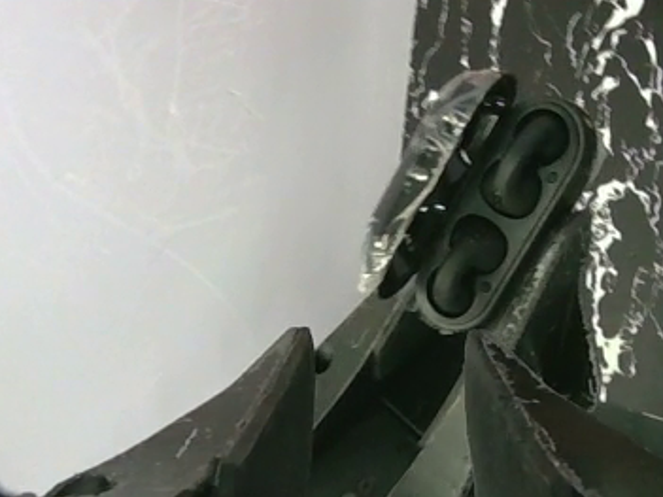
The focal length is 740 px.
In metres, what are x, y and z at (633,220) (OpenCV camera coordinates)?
(0.211, -0.020, 0.501)

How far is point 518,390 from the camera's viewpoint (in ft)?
0.349

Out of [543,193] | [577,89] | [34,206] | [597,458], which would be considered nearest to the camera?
[597,458]

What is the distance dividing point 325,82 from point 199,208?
0.175 m

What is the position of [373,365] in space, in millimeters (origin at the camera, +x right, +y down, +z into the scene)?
(13, 36, 225)

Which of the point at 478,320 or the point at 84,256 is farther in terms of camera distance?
the point at 84,256

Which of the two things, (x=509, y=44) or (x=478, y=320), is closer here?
(x=478, y=320)

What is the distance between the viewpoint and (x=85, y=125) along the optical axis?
1.964 ft

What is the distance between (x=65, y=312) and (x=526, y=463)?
574 millimetres

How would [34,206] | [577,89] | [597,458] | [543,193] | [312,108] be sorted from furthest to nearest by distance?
[312,108] → [34,206] → [577,89] → [543,193] → [597,458]

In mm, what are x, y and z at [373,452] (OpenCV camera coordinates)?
(13, 64, 233)

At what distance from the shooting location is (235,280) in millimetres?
687

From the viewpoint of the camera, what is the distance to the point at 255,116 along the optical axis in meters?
0.679

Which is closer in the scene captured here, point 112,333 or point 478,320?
point 478,320

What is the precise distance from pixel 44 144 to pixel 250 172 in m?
0.176

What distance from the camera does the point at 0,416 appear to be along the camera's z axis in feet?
1.938

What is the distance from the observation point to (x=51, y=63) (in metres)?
0.579

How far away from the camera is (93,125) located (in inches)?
23.72

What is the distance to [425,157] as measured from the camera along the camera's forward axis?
0.177 metres

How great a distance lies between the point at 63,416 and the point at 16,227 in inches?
6.22

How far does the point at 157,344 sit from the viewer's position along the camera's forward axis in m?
0.654

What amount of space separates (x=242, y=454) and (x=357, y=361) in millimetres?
137

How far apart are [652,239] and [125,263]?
16.29 inches
